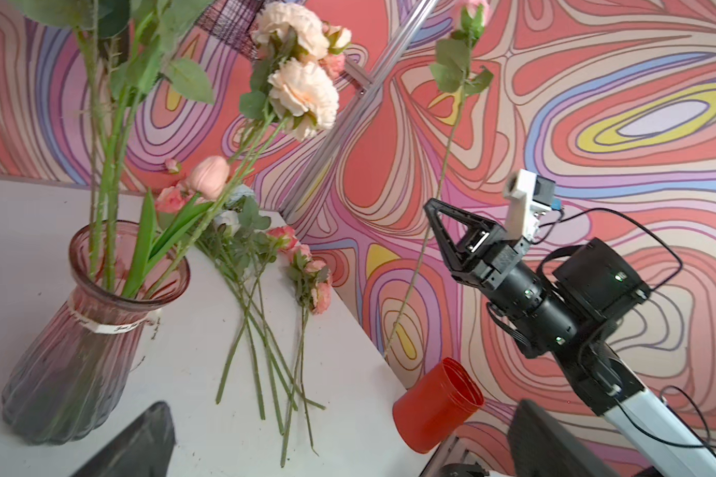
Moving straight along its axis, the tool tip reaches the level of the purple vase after 166 mm.
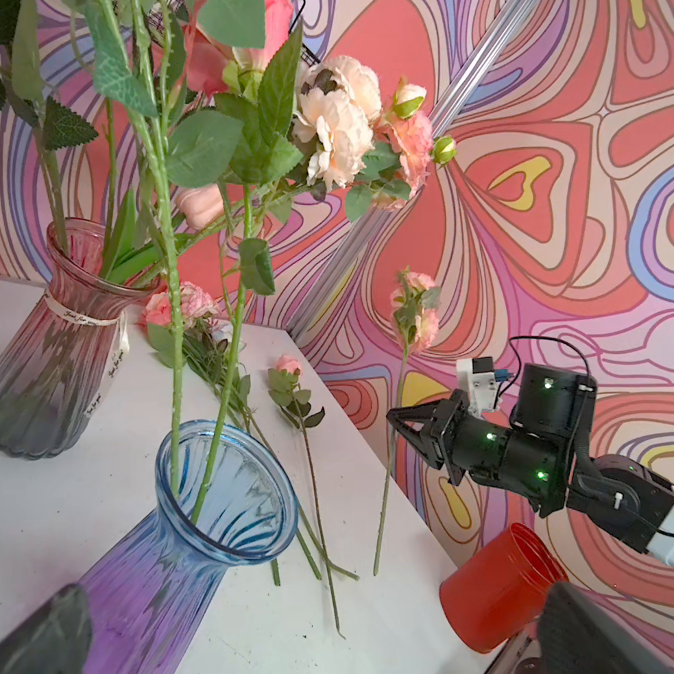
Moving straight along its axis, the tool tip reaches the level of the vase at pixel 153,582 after 140 mm.
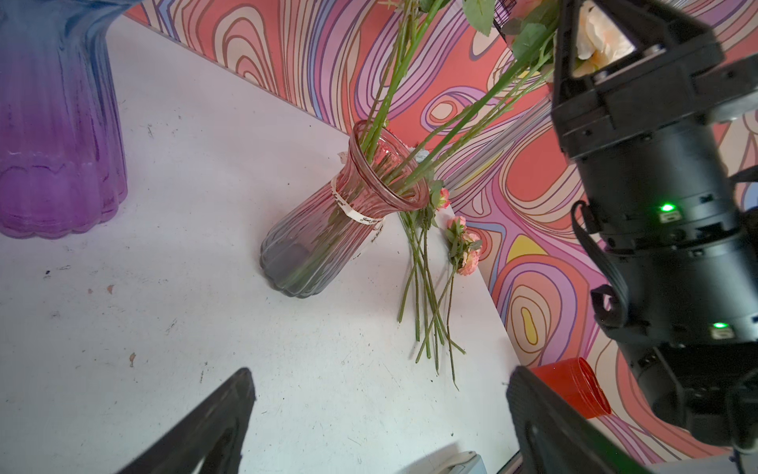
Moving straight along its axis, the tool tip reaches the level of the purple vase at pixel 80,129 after 140 mm.
